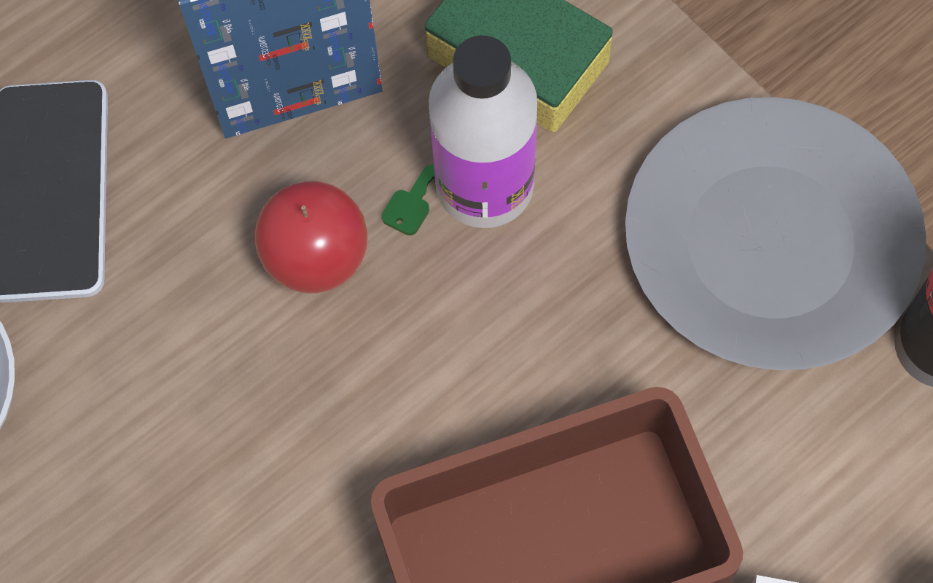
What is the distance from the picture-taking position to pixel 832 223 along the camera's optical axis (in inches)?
37.85

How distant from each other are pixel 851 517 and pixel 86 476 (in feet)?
1.388

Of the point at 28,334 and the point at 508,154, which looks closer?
the point at 508,154

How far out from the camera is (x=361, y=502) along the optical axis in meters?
0.909

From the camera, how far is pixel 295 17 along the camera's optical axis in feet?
2.949

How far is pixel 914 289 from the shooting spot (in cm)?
92.7

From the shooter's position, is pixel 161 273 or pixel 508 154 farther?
pixel 161 273

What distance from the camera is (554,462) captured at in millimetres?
910

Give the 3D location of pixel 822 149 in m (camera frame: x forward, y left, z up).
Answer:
(0.971, -0.210, 0.084)

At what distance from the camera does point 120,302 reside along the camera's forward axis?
0.956 m

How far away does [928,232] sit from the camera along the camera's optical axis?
170.5cm

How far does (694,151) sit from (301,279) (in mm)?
244

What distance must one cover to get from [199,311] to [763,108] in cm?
35.2

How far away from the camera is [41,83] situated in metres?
1.004

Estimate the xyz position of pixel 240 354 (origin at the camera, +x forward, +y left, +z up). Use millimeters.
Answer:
(943, 130, -36)

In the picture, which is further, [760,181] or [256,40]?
[760,181]

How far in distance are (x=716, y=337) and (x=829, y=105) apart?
90.4cm
